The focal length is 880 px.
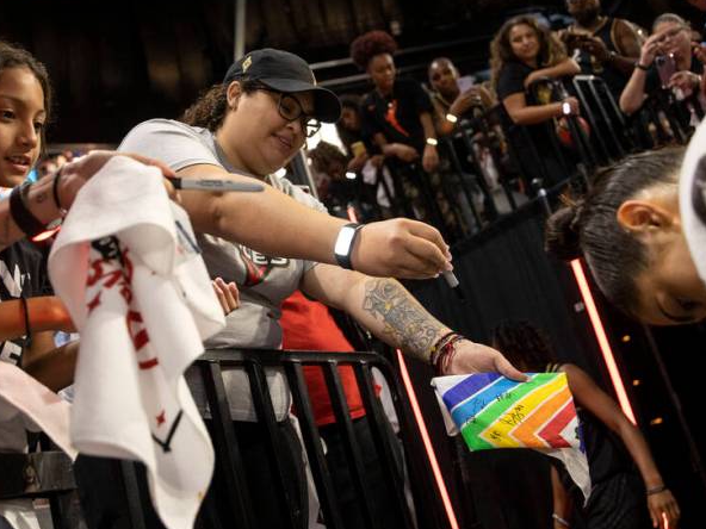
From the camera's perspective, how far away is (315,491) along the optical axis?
7.84 ft

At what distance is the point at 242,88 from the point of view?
104 inches

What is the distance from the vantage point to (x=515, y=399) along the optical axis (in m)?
2.63

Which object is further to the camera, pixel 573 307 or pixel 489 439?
pixel 573 307

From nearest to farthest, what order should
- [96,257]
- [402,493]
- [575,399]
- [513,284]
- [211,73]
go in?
[96,257]
[402,493]
[575,399]
[513,284]
[211,73]

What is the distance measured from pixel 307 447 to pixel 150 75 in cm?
907

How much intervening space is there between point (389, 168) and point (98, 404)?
5.55 meters

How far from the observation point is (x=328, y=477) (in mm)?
2212

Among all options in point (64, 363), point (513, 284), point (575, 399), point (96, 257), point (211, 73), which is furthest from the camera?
point (211, 73)

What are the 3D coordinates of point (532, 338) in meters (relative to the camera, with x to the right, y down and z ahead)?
(1.05, 0.44, 5.19)

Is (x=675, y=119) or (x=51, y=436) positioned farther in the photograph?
(x=675, y=119)

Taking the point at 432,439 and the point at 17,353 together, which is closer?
the point at 17,353

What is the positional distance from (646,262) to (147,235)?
0.95m

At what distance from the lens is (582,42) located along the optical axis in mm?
5809

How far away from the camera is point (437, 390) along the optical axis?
9.04ft

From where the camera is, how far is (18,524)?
172 cm

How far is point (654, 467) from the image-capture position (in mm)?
4586

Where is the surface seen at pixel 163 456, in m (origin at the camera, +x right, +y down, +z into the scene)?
(-0.29, 0.30, 1.37)

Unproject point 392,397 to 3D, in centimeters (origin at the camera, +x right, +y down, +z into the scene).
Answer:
(13, 44, 295)

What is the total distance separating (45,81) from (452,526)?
4383 millimetres

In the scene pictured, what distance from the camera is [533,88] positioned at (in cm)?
578

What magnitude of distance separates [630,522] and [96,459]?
3.32m

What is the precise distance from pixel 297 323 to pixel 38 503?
116 cm
